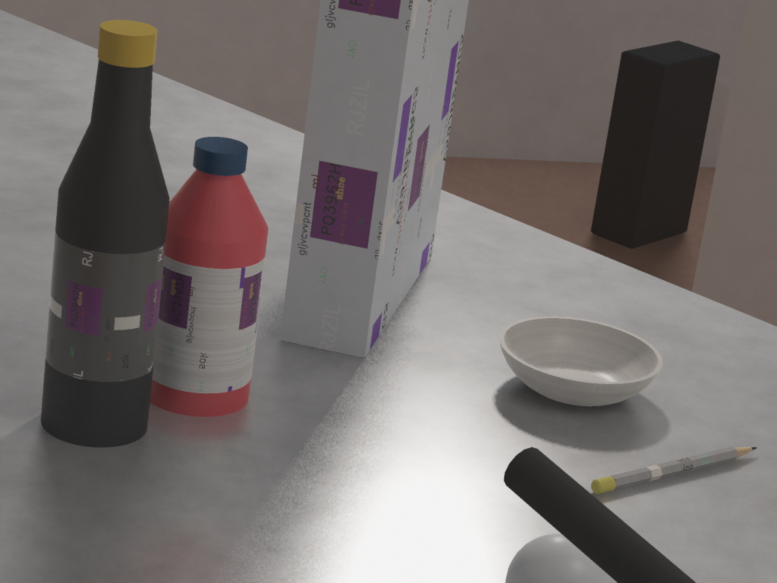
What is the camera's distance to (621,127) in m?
4.229

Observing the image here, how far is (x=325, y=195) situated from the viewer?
1.336 metres

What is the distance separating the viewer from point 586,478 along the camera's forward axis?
124.9cm

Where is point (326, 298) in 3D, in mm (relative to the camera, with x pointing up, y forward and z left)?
(-4, 1359, 38)

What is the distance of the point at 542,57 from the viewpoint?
463.6 cm

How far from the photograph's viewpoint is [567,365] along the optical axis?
1.388 metres

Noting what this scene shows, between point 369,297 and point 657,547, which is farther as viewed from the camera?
point 369,297

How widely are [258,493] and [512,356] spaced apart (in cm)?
22.0

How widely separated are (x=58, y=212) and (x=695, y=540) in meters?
0.389

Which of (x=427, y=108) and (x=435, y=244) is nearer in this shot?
(x=427, y=108)

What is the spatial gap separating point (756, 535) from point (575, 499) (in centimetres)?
28.5

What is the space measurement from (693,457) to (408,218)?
264mm

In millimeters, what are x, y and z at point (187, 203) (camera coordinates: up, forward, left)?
(50, 1227, 113)

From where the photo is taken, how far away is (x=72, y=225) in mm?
1164

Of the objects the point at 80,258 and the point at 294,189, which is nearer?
the point at 80,258

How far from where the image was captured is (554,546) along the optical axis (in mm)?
1058

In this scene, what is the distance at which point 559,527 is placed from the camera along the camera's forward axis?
959 millimetres
